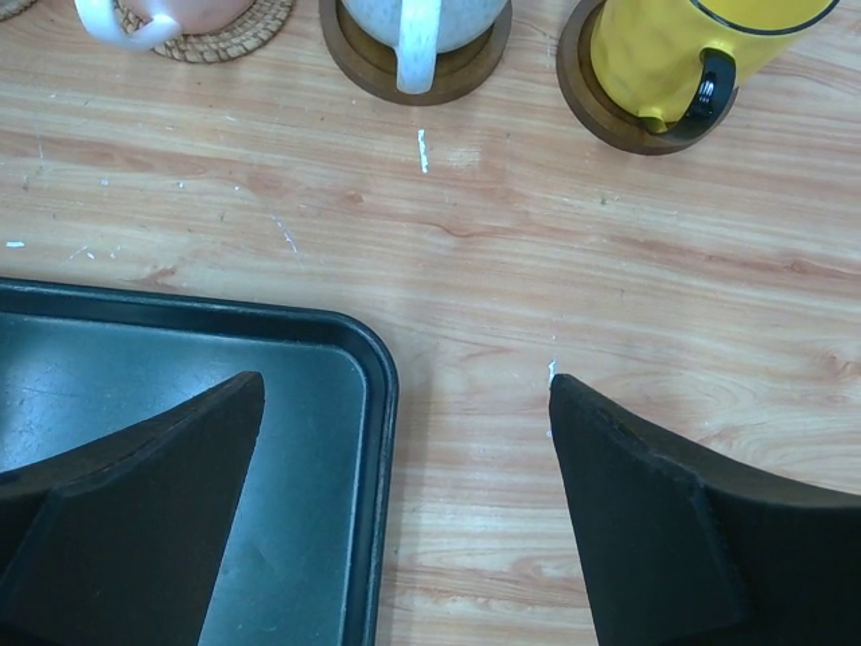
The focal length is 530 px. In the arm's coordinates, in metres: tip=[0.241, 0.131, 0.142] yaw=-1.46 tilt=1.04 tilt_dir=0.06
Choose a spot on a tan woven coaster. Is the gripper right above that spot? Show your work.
Tan woven coaster: at (256, 27)
Where the gripper would land: (393, 396)
Gap right in the image ~ -0.079 m
Gap up in the image ~ 0.203 m
Image right, in the arm's axes = (cos(yaw), sin(yaw)) = (cos(-1.46), sin(-1.46)) = (0.111, -0.994)
Image up, in the arm's axes = (-sin(yaw), cos(yaw)) = (0.994, 0.111)
Move = gap right * image right + gap up * image up = -0.079 * (0.111, -0.994) + 0.203 * (0.994, 0.111) = (0.193, 0.101) m
Target = tip + move = (0.241, 0.131) + (0.193, 0.101) = (0.434, 0.232) m
Distance to move = sqrt(0.193**2 + 0.101**2) = 0.218 m
Lined up (within 0.02 m)? 0.218 >= 0.02, so no
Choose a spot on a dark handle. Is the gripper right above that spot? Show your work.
Dark handle: at (713, 100)
Where the gripper would land: (393, 396)
Gap right in the image ~ 0.134 m
Gap up in the image ~ 0.124 m
Image right, in the arm's axes = (cos(yaw), sin(yaw)) = (cos(-1.46), sin(-1.46)) = (0.111, -0.994)
Image up, in the arm's axes = (-sin(yaw), cos(yaw)) = (0.994, 0.111)
Move = gap right * image right + gap up * image up = 0.134 * (0.111, -0.994) + 0.124 * (0.994, 0.111) = (0.138, -0.119) m
Target = tip + move = (0.241, 0.131) + (0.138, -0.119) = (0.379, 0.012) m
Distance to move = sqrt(0.138**2 + (-0.119)**2) = 0.182 m
Lined up (within 0.02 m)? 0.182 >= 0.02, so no
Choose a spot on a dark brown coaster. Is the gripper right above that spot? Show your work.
Dark brown coaster: at (369, 63)
Where the gripper would land: (393, 396)
Gap right in the image ~ -0.015 m
Gap up in the image ~ 0.182 m
Image right, in the arm's axes = (cos(yaw), sin(yaw)) = (cos(-1.46), sin(-1.46)) = (0.111, -0.994)
Image up, in the arm's axes = (-sin(yaw), cos(yaw)) = (0.994, 0.111)
Move = gap right * image right + gap up * image up = -0.015 * (0.111, -0.994) + 0.182 * (0.994, 0.111) = (0.179, 0.035) m
Target = tip + move = (0.241, 0.131) + (0.179, 0.035) = (0.420, 0.166) m
Distance to move = sqrt(0.179**2 + 0.035**2) = 0.182 m
Lined up (within 0.02 m)? 0.182 >= 0.02, so no
